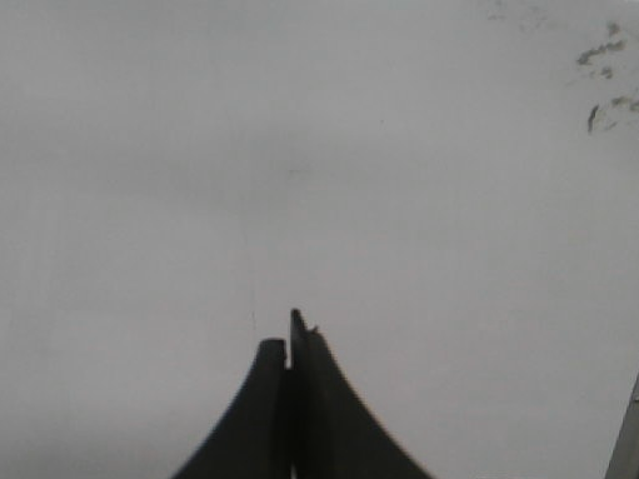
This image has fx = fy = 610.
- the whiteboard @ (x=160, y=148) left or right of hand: Left.
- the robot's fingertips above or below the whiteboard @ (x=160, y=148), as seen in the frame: Below.
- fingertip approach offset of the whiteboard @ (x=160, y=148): 0.23m.
